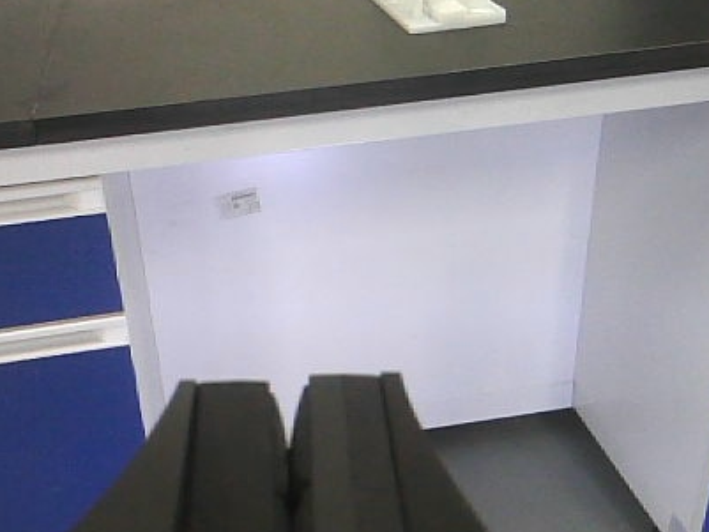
<question>From the surface at (211, 184), how far is the surface at (460, 170), in m? Return JSON.</question>
<answer>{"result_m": 0.35}</answer>
<question>Estimate depth: the surface at (297, 221). Measure in m. Return JSON.</question>
<answer>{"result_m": 1.21}</answer>
<question>Guess how far the surface at (430, 313) is from the lens. Measure in m. Return JSON.</question>
<answer>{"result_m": 1.34}</answer>
<question>Tell me how far into the scene the surface at (432, 237) sits, measured from the camera. Measure in m. Return JSON.</question>
<answer>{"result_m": 1.27}</answer>
<question>How far is the surface at (432, 237) located from the surface at (301, 7), in m? Return JSON.</question>
<answer>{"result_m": 0.44}</answer>
<question>How long would a straight line from the surface at (297, 221) to the surface at (421, 366) be, in m? Return JSON.</question>
<answer>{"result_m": 0.34}</answer>
<question>What's the z-distance of the surface at (421, 366) from the camera, in m? Return JSON.</question>
<answer>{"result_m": 1.38}</answer>
